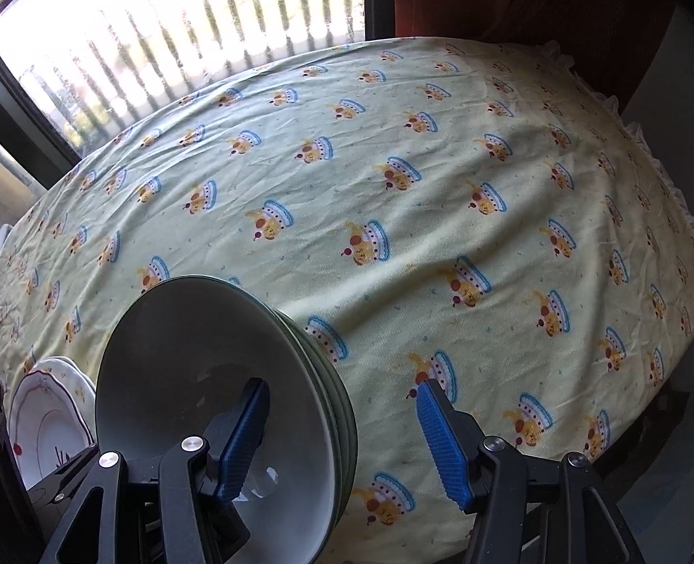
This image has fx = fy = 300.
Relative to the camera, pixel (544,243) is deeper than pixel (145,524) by 17.4 centimeters.
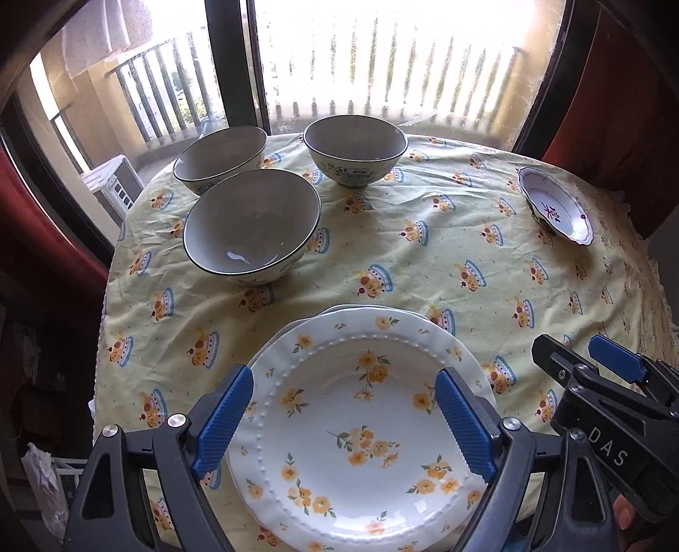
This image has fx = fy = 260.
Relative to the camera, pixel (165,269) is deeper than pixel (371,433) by 7.6 centimeters.
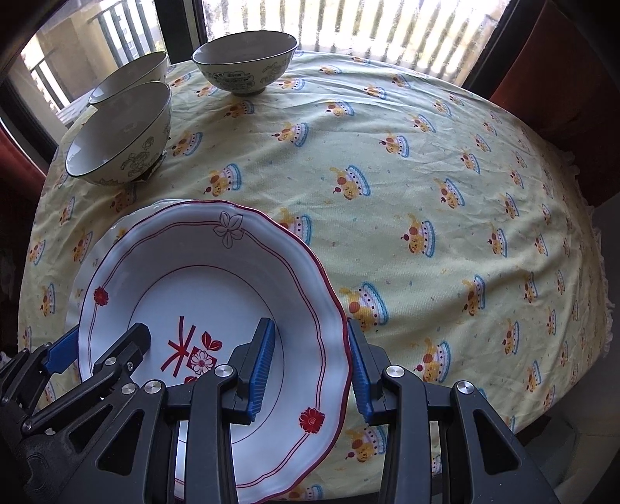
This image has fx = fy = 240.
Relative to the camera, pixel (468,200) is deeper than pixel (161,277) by 8.0 centimeters.
